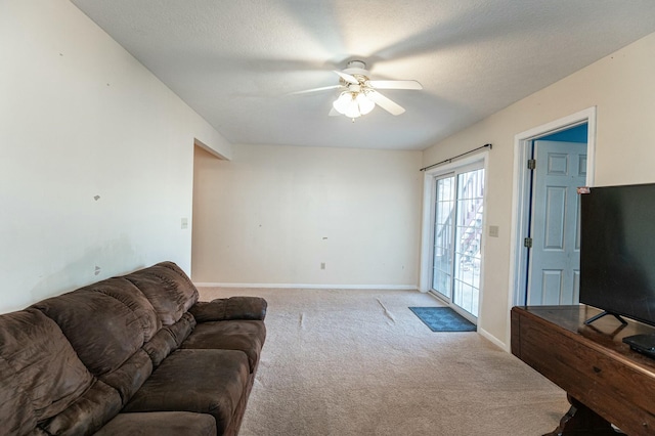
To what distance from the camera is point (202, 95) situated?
9.45 ft

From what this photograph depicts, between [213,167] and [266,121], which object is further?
[213,167]

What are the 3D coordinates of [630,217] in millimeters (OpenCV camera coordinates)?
(1497, -3, 1465)

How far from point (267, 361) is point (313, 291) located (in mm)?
2363

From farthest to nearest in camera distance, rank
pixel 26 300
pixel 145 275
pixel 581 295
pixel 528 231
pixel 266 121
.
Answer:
pixel 266 121 > pixel 528 231 > pixel 145 275 > pixel 581 295 > pixel 26 300

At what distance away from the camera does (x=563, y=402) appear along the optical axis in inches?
84.4

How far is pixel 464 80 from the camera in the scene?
94.3 inches

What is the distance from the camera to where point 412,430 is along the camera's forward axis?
1838 millimetres

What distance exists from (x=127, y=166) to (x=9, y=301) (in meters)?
1.10

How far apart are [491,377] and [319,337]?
1611 mm

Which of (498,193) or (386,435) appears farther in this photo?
(498,193)

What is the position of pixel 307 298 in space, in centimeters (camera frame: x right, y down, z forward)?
(-31, 123, 456)

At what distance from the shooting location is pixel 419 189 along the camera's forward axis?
5297 mm

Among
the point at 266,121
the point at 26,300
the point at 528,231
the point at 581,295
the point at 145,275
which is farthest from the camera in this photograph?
the point at 266,121

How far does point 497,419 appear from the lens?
1949 millimetres

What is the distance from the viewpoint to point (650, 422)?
3.62 ft

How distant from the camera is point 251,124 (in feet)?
12.6

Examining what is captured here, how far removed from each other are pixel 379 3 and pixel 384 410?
248 centimetres

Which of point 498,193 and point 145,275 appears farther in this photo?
point 498,193

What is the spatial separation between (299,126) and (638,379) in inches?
142

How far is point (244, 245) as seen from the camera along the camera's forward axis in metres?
5.08

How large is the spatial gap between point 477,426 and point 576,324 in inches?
35.0

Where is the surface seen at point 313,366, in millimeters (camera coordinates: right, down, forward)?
(-119, 1286, 2564)
